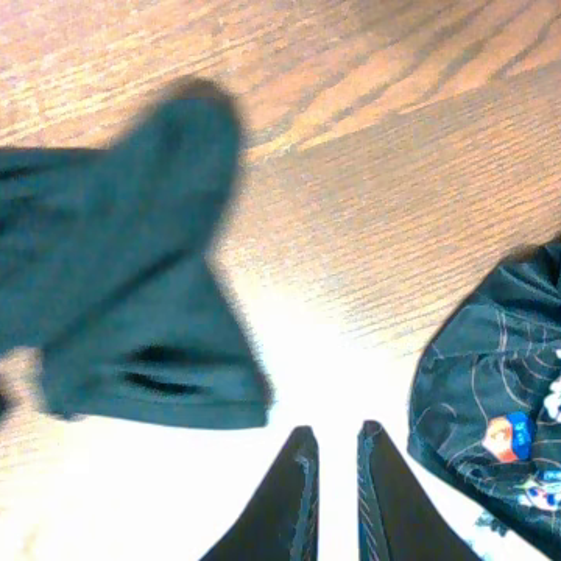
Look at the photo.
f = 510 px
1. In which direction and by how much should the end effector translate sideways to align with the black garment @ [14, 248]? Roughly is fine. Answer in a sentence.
Centering the tool tip on the black garment @ [14, 248] calls for a sideways translation of 24 cm left.
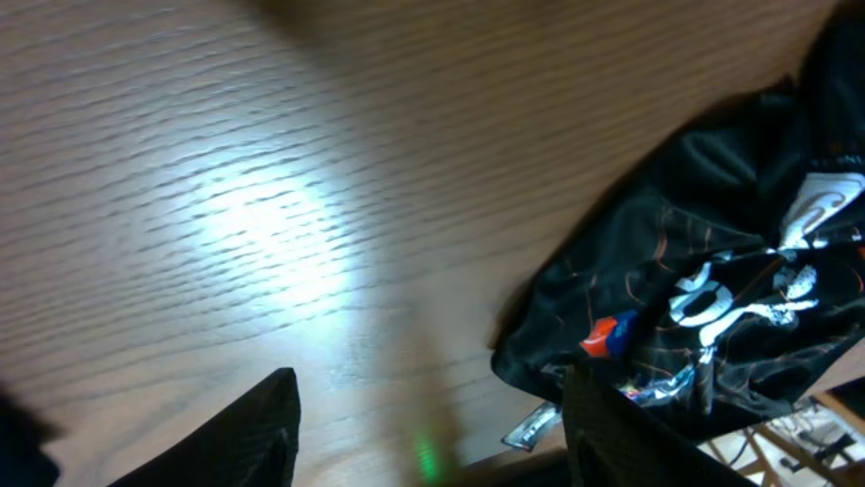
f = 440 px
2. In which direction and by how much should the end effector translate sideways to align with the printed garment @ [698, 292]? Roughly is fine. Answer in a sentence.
Centering the tool tip on the printed garment @ [698, 292] calls for a sideways translation of 15 cm right.
